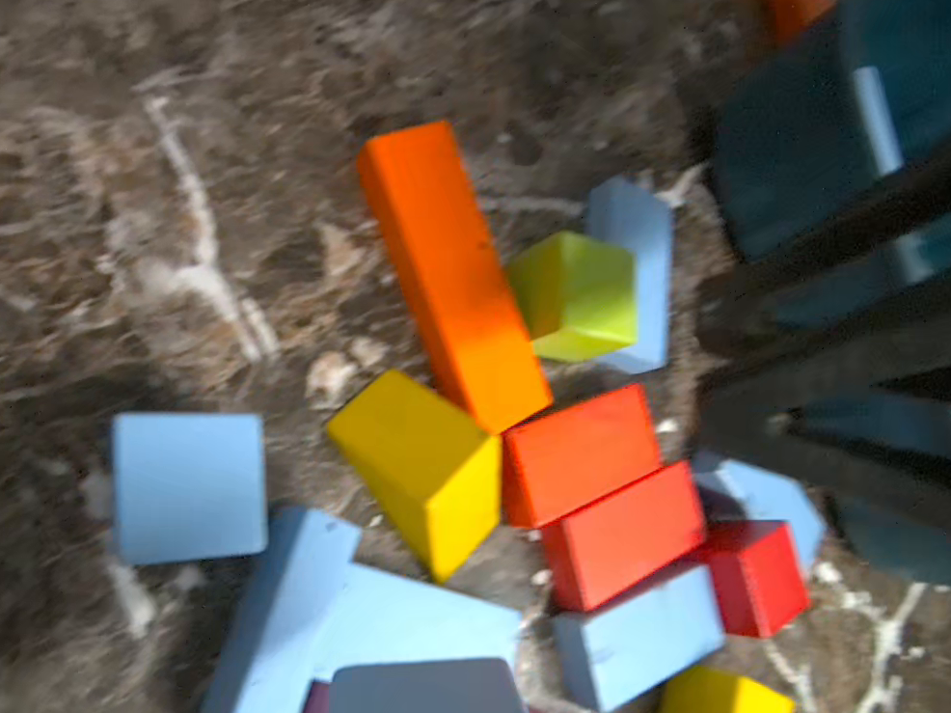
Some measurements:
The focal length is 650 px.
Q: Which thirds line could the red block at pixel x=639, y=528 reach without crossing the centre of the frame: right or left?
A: Right.
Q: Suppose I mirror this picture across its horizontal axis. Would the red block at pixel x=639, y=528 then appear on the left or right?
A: Right.
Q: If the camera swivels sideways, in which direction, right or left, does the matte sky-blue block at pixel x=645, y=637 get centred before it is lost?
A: Right.
